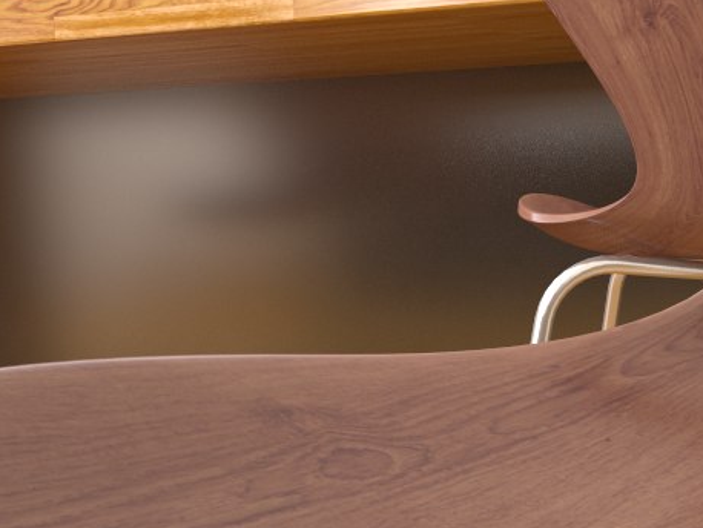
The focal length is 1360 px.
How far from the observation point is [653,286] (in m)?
1.85

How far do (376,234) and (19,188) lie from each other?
0.60m

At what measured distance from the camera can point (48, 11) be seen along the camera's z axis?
130cm

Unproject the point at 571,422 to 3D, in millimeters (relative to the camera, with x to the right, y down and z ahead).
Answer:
(40, 29, 245)

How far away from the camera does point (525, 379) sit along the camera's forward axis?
0.26 metres

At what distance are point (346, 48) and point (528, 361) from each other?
1269 millimetres

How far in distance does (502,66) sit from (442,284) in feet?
1.02

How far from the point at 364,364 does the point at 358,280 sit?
1736mm

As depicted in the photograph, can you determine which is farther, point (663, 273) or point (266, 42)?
point (266, 42)

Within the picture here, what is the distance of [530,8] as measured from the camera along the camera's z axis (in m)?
1.19

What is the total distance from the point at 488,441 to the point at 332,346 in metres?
1.78

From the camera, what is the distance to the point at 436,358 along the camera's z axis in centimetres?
26

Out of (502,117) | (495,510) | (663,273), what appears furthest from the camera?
(502,117)

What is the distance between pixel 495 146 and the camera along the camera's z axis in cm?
191

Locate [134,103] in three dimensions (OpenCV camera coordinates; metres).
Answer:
(-0.33, -0.24, 2.09)

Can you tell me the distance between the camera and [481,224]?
1.92 meters

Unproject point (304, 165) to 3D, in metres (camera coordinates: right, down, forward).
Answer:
(-0.07, -0.14, 2.01)

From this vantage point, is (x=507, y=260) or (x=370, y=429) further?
(x=507, y=260)

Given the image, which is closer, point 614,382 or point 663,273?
point 614,382

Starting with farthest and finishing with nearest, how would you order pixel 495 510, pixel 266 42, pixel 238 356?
pixel 266 42 > pixel 238 356 > pixel 495 510

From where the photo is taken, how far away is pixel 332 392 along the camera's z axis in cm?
24

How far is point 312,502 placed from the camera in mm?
201

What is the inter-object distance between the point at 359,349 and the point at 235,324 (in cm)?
20
